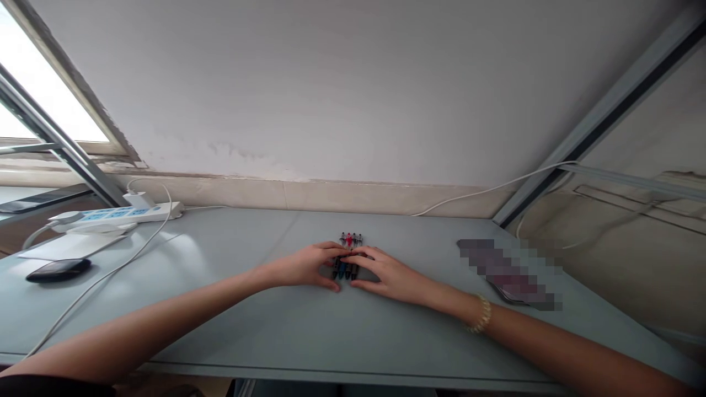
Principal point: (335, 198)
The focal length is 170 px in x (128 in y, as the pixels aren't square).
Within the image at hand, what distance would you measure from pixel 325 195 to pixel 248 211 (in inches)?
10.79

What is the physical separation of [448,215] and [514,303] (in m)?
0.29

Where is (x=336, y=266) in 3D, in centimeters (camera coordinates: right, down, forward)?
(0.1, 17.0, 32.6)

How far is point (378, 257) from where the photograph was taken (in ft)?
0.97

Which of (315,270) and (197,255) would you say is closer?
(315,270)

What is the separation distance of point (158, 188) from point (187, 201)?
87 millimetres

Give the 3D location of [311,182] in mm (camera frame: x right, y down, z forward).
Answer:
(-68, -58, 470)

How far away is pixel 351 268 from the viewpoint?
322 mm

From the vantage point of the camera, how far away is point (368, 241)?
530 mm

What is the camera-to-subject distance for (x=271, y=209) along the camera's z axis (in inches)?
21.62

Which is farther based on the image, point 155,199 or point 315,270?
point 155,199

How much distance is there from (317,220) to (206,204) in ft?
1.20

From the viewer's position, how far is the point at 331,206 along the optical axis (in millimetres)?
518

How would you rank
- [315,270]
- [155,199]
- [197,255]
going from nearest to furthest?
[315,270] < [155,199] < [197,255]

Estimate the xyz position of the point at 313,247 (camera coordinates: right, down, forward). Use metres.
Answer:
(-0.037, 0.108, 0.283)

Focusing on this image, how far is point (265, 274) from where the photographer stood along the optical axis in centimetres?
22.9

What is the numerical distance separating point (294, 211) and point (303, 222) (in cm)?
6.1

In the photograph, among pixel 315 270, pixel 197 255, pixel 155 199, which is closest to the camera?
pixel 315 270

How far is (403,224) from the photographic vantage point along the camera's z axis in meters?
0.53

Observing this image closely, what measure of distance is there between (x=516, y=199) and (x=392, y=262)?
0.45m

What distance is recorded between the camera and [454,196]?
48.7 cm

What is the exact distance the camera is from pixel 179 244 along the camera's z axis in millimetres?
624
